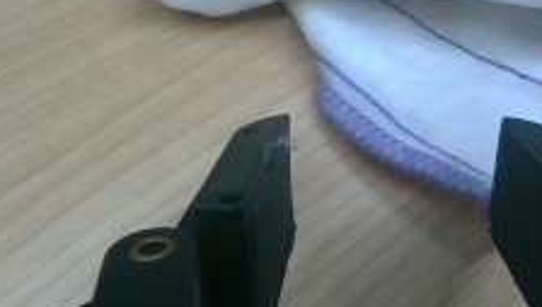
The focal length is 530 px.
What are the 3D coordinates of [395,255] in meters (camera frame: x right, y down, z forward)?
(0.028, 0.023, 0.117)

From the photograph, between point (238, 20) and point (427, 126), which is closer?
point (427, 126)

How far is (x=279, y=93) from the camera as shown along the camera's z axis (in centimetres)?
14.4

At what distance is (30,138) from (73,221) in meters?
0.029

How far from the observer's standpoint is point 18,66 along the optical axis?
6.22 inches

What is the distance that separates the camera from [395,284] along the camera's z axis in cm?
11.3

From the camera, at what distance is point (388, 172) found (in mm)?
127

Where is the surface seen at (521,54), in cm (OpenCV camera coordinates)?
(6.8, -2.7, 13.4)

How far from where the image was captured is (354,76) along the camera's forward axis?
131 mm

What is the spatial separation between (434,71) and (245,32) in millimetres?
57

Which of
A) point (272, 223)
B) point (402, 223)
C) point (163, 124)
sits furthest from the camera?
point (163, 124)

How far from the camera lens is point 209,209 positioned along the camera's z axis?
0.072 m

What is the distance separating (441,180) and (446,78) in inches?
1.24

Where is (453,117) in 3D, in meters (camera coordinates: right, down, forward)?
(0.045, -0.009, 0.123)

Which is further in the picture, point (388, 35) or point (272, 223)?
point (388, 35)

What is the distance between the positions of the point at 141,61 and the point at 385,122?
73 millimetres

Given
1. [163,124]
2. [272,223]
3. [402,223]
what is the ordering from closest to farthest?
1. [272,223]
2. [402,223]
3. [163,124]

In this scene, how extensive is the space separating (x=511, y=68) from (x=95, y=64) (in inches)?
4.54

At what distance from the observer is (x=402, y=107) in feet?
0.413

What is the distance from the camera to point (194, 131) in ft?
0.460

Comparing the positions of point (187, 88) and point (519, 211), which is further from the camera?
point (187, 88)

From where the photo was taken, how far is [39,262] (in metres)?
0.126

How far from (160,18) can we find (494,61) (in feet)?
0.322
